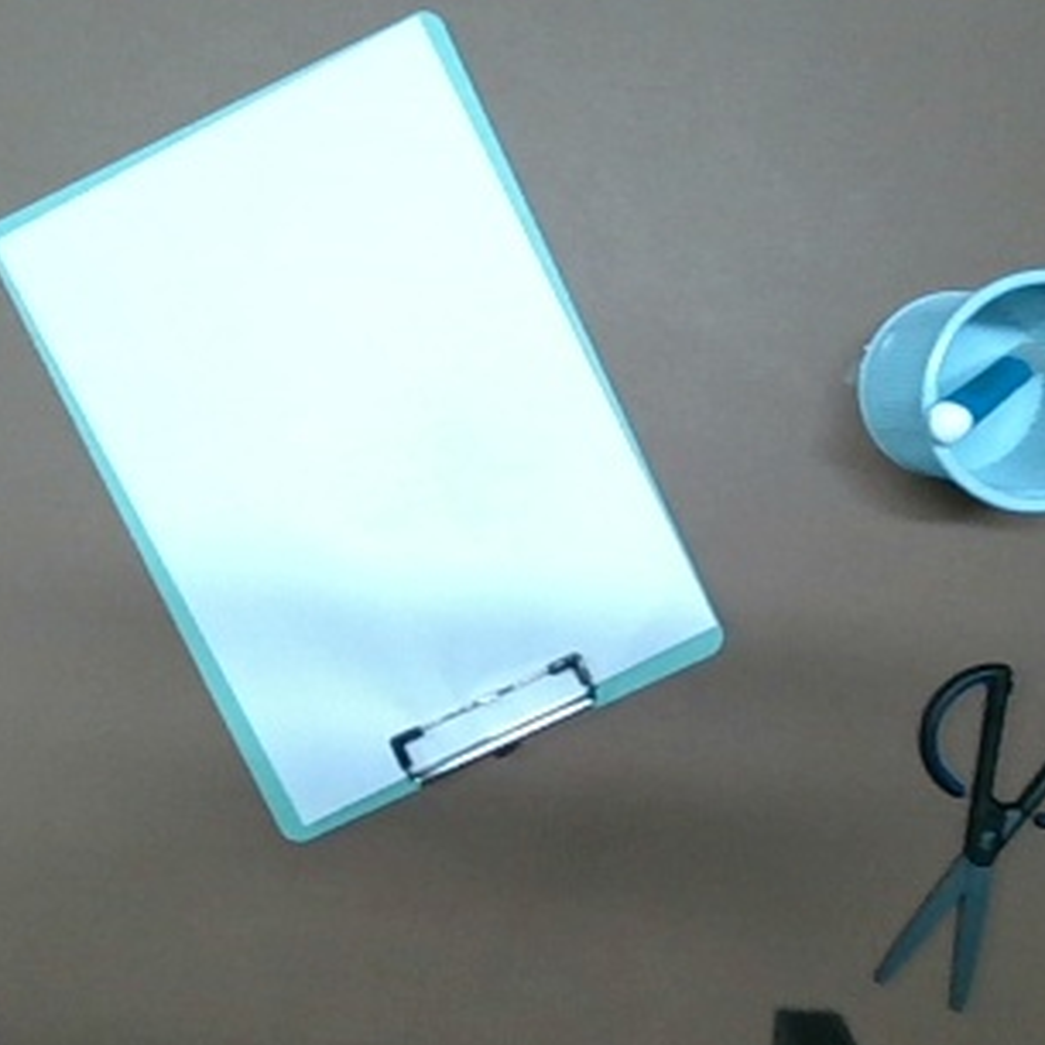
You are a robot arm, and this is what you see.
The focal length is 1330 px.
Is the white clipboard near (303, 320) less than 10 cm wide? No
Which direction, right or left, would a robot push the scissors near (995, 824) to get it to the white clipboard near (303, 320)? left
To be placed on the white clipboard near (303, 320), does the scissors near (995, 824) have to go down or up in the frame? up
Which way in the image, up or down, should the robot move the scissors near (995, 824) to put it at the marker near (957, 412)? up
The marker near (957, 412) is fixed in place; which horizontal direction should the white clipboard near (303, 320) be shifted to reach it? right
